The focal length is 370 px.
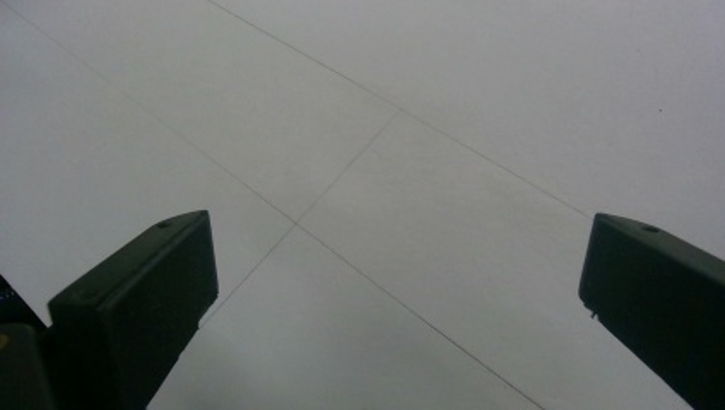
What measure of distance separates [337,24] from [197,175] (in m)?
0.14

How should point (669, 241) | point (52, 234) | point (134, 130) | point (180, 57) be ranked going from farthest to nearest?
point (180, 57) > point (134, 130) > point (52, 234) > point (669, 241)

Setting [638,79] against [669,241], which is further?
[638,79]

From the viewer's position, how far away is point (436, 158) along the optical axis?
0.683 feet

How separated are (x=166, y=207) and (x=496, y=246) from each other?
0.17 metres

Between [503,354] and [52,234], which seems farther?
[52,234]

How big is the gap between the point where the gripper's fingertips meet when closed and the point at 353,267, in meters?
0.08

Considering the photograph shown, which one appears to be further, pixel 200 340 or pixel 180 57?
pixel 180 57

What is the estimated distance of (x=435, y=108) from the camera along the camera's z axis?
22.3 centimetres

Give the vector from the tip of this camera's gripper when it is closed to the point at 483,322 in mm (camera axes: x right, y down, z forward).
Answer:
(47, 47, 58)

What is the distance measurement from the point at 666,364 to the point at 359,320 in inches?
4.75

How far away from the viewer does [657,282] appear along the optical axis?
0.228ft

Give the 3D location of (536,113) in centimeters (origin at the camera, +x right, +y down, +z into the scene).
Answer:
(10.3, -5.4, 22.0)

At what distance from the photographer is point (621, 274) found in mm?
78

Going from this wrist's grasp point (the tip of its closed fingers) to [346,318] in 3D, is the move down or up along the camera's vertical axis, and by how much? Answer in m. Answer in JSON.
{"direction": "down", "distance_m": 0.047}

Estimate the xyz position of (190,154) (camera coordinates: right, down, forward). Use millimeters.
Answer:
(-98, -29, 213)

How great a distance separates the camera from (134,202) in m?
0.20

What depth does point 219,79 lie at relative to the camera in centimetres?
23.7

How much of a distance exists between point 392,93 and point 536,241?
11.9 centimetres

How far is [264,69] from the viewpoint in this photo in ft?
0.79

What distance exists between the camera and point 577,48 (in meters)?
0.24

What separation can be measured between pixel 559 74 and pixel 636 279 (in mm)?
198

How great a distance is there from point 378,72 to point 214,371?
0.623 ft

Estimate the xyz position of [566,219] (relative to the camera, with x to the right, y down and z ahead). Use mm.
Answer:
(105, 8, 190)

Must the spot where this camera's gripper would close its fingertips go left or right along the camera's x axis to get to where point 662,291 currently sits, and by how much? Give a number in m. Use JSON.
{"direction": "right", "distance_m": 0.047}

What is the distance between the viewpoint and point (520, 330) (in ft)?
0.55

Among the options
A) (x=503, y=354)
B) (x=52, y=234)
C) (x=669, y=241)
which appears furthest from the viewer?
(x=52, y=234)
